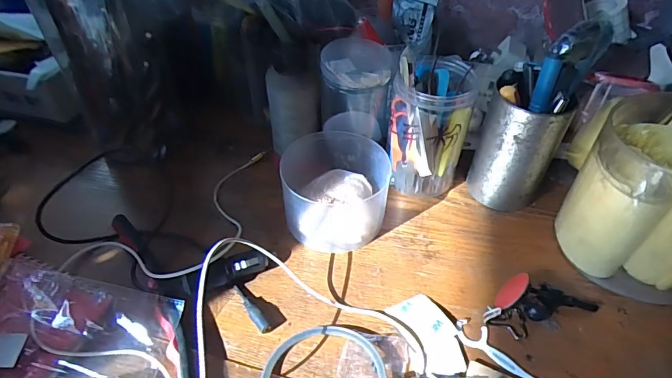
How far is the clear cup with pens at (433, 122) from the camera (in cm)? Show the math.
Edge pixels: (441, 57), (412, 196)
Physical span ≈ 13.4 cm
Apparent span = √((441 - 412)² + (196 - 57)²) = 142 px
Focal length ≈ 430 px
Depth = focal length · physical span / apparent span = 430 · 13.4 / 142 = 40.6 cm
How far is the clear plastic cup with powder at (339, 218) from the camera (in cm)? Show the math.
Edge pixels: (335, 130), (335, 253)
Physical span ≈ 11.5 cm
Apparent span = 253 - 130 = 123 px
Depth = focal length · physical span / apparent span = 430 · 11.5 / 123 = 40.2 cm
